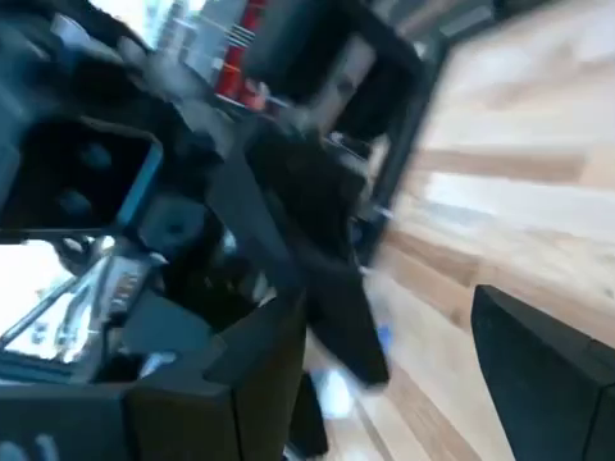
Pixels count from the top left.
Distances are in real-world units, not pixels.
Q1. How far do you reckon point column 24, row 88 is from point column 479, row 223? Tell me briefly.
A1. Around 450 millimeters.

Q2. What's the camera depth reading for point column 24, row 88? Tell me briefly.
A2. Approximately 125 millimeters.

Q3. is point column 299, row 324 nearer to camera compared to point column 78, row 142
A3. Yes

Q4. Less than 100 millimeters from the camera: is that where point column 506, row 316 is?
A4. Yes

Q5. In this picture, how far from the camera is point column 479, row 223? Tell me briefly.
A5. Somewhere near 475 millimeters.

Q6. Can you tell how far point column 404, row 366 is from the camera? Tell me briefly.
A6. About 527 millimeters from the camera.

Q7. camera to point column 460, row 412 distance pls
Answer in a sentence.
A7. Point column 460, row 412 sits about 406 millimeters away.

Q8. how far is it point column 460, row 412 to point column 404, row 366
Tell me briefly.
A8. Close to 125 millimeters.

